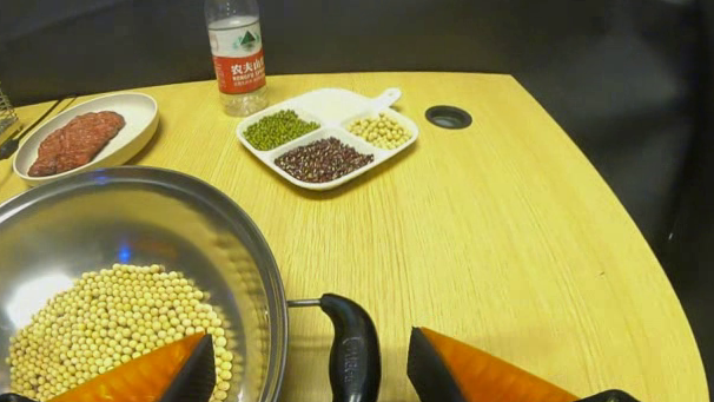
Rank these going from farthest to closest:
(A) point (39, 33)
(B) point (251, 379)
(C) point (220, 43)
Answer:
1. (A) point (39, 33)
2. (C) point (220, 43)
3. (B) point (251, 379)

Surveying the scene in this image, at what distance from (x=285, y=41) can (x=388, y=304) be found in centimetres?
43.3

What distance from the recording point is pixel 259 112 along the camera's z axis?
15.74 inches

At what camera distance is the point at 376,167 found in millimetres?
347

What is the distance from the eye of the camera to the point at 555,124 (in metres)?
0.408

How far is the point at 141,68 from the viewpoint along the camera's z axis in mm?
498

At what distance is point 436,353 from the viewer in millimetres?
127

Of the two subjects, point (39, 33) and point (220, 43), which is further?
point (39, 33)

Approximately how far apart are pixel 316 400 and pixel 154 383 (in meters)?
0.111

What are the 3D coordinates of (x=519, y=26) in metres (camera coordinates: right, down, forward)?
(0.246, -0.280, 0.461)

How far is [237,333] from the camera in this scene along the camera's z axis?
0.195 meters

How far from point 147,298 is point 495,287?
235 mm

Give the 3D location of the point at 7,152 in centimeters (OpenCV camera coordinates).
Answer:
(-46.3, -6.9, 33.9)

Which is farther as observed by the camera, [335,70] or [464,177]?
[335,70]

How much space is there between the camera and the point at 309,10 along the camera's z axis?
0.454m

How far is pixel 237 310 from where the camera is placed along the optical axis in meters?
0.200

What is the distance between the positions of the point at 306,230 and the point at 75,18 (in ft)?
1.812

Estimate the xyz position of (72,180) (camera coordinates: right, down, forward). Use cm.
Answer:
(-21.3, -1.5, 22.6)

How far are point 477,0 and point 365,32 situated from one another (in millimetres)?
172

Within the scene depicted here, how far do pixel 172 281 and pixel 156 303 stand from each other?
0.022 meters

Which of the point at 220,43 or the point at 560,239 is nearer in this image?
the point at 560,239

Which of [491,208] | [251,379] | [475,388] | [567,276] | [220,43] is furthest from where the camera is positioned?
[220,43]

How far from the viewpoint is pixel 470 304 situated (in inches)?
9.15
